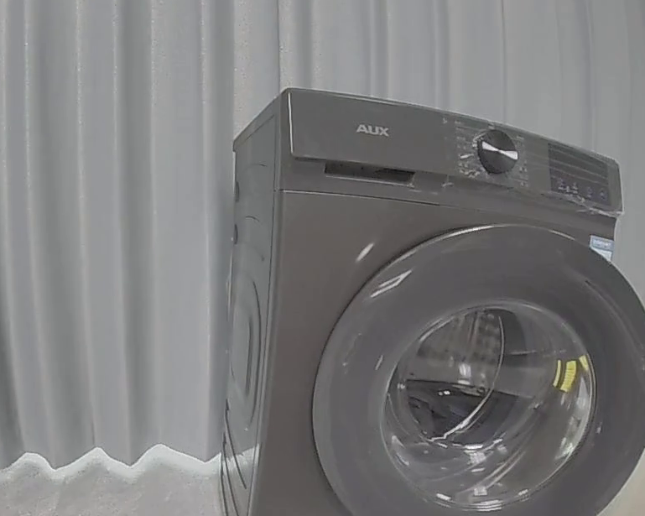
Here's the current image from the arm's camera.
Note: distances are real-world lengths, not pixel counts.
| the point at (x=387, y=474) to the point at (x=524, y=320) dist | 12.7 inches |
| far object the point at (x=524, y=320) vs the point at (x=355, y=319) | The point at (x=524, y=320) |
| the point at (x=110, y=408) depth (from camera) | 38.7 inches |
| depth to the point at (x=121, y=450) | 39.3 inches |
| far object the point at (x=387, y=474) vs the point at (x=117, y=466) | The point at (x=117, y=466) |
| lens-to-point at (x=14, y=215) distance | 33.1 inches |
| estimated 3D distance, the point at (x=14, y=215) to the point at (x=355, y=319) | 31.6 inches |
